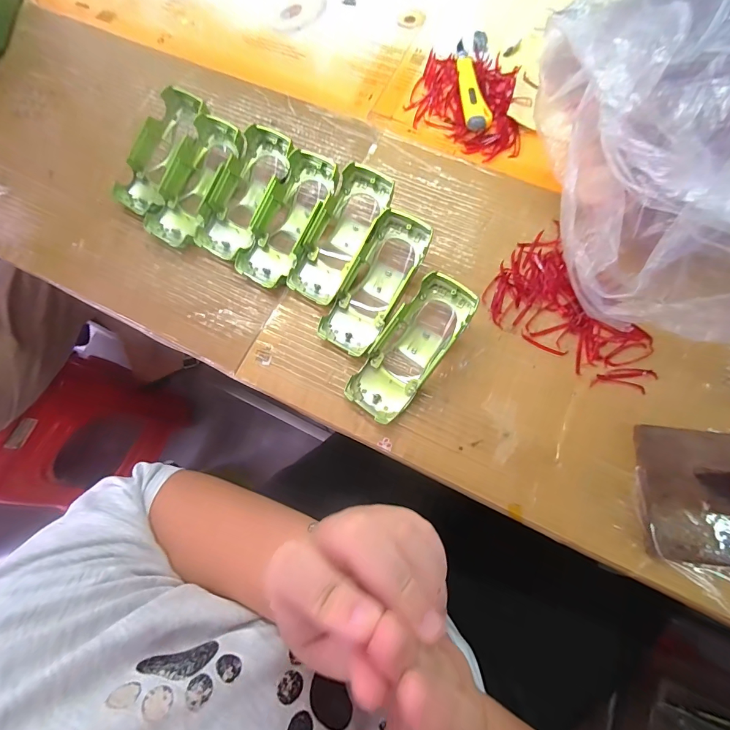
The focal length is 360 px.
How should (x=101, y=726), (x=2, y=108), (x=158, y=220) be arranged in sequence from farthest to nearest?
(x=2, y=108) → (x=158, y=220) → (x=101, y=726)

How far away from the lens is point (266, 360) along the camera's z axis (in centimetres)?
33.6

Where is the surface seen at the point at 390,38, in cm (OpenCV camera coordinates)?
(3.2, -41.0, 45.8)

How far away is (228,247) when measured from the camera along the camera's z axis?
0.37 meters

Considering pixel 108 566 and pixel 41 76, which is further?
pixel 41 76

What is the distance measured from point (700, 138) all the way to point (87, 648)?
447mm

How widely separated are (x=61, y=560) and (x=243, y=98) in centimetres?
48.1

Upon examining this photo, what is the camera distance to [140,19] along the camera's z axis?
0.47m

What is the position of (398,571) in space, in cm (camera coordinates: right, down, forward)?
(1.3, 8.0, 14.2)

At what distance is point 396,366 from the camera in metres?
0.33

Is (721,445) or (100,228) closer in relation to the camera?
(721,445)

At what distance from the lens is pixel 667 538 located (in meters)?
0.28

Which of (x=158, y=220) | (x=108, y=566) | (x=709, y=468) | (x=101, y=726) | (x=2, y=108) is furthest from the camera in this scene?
(x=2, y=108)

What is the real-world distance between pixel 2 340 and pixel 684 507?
2.892 feet

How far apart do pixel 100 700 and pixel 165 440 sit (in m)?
0.96

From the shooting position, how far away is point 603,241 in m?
0.29

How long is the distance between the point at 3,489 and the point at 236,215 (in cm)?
80.4

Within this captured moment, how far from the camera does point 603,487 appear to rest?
0.30 m

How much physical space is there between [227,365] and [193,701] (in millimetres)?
233

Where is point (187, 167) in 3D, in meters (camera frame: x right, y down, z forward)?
(-0.184, -0.204, 0.377)

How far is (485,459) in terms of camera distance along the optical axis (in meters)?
0.31

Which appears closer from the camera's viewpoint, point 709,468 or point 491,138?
point 709,468

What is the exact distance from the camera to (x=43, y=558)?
22.8 cm
